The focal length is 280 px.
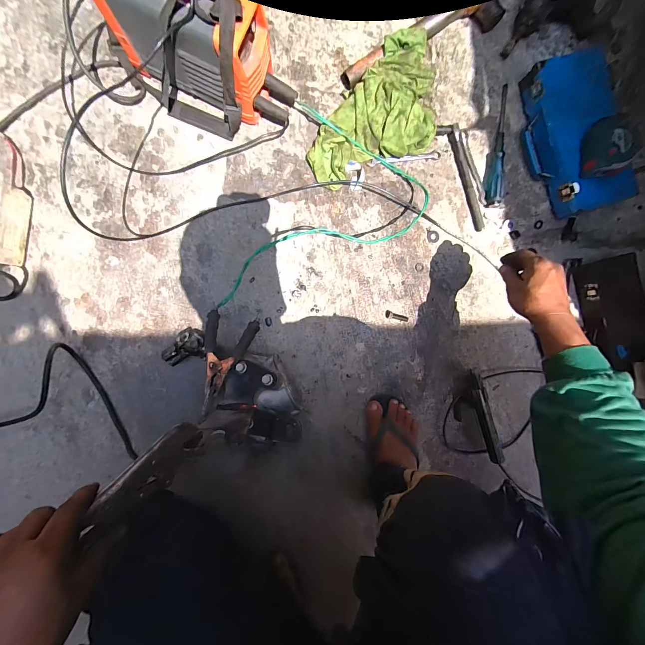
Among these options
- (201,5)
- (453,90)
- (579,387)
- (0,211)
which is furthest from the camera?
(453,90)

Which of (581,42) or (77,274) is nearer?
(77,274)

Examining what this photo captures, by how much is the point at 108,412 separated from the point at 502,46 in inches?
44.30

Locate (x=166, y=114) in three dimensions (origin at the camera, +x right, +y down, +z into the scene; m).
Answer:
(-0.318, -0.425, 0.582)

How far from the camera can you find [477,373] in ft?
1.898

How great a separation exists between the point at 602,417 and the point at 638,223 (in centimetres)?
67.8

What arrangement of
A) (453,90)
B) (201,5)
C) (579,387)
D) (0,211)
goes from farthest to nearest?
1. (453,90)
2. (0,211)
3. (201,5)
4. (579,387)

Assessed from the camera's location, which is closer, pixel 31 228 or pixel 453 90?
pixel 31 228

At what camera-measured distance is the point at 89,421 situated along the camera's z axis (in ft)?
1.844

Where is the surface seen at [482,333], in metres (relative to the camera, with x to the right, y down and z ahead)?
(0.357, 0.025, 0.636)

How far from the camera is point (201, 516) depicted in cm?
49.1

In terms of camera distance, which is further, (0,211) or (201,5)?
(0,211)

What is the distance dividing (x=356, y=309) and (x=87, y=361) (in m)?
0.549

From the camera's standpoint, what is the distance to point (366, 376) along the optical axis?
0.609m

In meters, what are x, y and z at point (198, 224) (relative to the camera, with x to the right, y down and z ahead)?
(-0.252, -0.200, 0.580)

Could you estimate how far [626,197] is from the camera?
2.070 ft

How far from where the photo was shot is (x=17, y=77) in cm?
56.8

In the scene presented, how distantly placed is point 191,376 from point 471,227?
677 mm

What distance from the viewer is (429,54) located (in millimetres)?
640

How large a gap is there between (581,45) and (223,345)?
1.052m

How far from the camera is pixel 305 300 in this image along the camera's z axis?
23.50 inches

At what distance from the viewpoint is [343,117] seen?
58.1 centimetres

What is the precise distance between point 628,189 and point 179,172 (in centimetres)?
96.1
